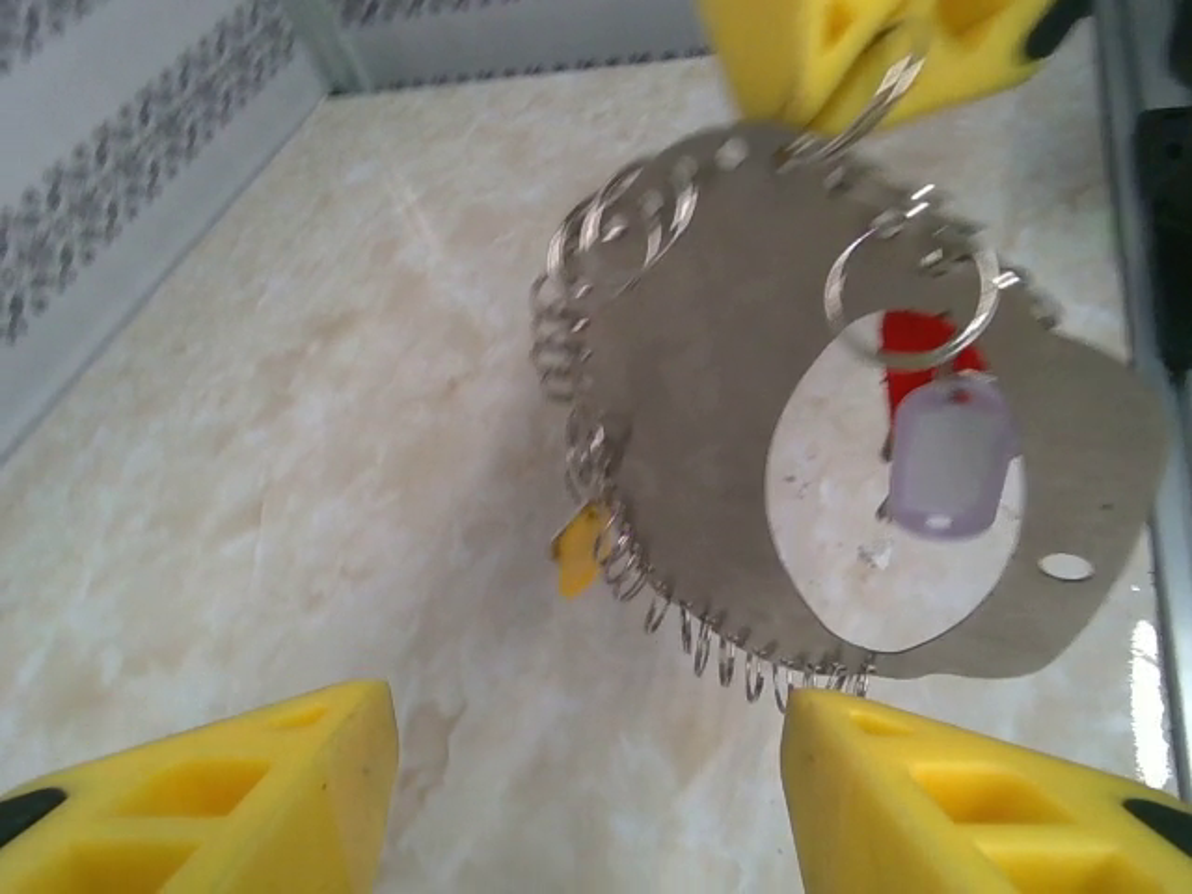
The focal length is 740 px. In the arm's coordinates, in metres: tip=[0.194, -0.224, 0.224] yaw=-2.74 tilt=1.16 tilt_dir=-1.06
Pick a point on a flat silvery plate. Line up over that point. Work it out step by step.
Flat silvery plate: at (708, 412)
Where the gripper would land: below the picture
Error right in the picture ≈ 0.020 m
Error up in the picture ≈ 0.055 m
Picture right, in the arm's axes = (cos(yaw), sin(yaw)) = (cos(-2.74), sin(-2.74)) = (-0.920, -0.391)
Picture up, in the arm's axes = (-sin(yaw), cos(yaw)) = (0.391, -0.920)
Move = error right × picture right + error up × picture up = 0.020 × (-0.920, -0.391) + 0.055 × (0.391, -0.920) = (0.003, -0.058) m
Goal = tip + move = (0.194, -0.224) + (0.003, -0.058) = (0.197, -0.282) m
Length of the move = √(0.003² + (-0.058)²) = 0.058 m
Already lined up (within 0.02 m)? 0.058 ≥ 0.02, so no
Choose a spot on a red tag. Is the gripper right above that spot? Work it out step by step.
Red tag: at (913, 339)
Where the gripper would land: below the picture
Error right in the picture ≈ 0.055 m
Error up in the picture ≈ 0.058 m
Picture right, in the arm's axes = (cos(yaw), sin(yaw)) = (cos(-2.74), sin(-2.74)) = (-0.920, -0.391)
Picture up, in the arm's axes = (-sin(yaw), cos(yaw)) = (0.391, -0.920)
Move = error right × picture right + error up × picture up = 0.055 × (-0.920, -0.391) + 0.058 × (0.391, -0.920) = (-0.028, -0.075) m
Goal = tip + move = (0.194, -0.224) + (-0.028, -0.075) = (0.166, -0.299) m
Length of the move = √((-0.028)² + (-0.075)²) = 0.080 m
Lined up (within 0.02 m)? 0.080 ≥ 0.02, so no
